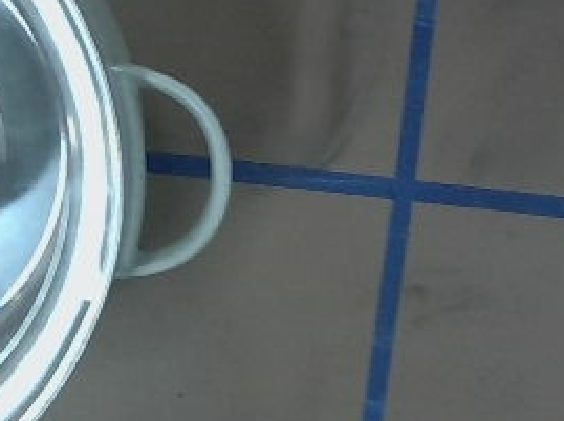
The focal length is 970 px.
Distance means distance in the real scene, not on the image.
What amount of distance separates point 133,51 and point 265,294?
12.8 centimetres

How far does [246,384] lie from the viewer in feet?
1.519

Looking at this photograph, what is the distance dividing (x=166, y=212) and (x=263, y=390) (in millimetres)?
96

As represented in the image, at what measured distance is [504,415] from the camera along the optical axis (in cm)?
48.0

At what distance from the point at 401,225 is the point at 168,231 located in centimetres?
10.8

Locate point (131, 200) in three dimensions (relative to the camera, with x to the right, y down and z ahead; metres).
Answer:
(-0.050, -0.003, 0.321)

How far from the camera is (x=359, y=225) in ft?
1.499

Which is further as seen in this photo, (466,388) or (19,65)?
(466,388)

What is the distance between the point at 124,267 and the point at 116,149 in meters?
0.042

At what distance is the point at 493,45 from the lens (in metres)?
0.451

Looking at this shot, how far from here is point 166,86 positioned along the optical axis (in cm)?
32.2

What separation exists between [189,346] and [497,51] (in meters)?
0.197

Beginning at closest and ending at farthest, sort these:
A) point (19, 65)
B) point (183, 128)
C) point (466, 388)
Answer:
point (19, 65)
point (183, 128)
point (466, 388)

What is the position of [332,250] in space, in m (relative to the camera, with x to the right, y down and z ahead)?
(0.023, 0.018, 0.457)

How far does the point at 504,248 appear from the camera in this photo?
46.7cm

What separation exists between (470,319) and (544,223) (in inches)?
2.22

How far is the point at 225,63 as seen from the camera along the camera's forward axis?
1.434 ft

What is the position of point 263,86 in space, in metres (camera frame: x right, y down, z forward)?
(-0.009, -0.057, 0.441)

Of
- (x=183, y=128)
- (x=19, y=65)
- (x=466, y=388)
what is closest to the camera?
(x=19, y=65)

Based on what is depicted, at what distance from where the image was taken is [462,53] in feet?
1.475

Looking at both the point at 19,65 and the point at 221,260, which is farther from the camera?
the point at 221,260

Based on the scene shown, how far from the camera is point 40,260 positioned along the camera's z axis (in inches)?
14.66
